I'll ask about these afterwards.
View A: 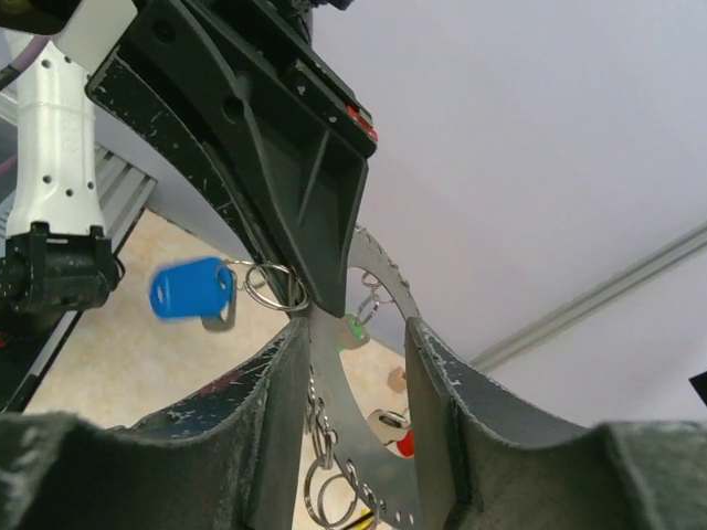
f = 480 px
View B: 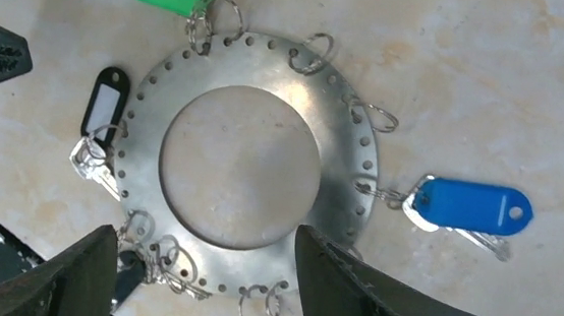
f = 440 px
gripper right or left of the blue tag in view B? left
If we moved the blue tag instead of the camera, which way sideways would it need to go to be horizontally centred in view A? right
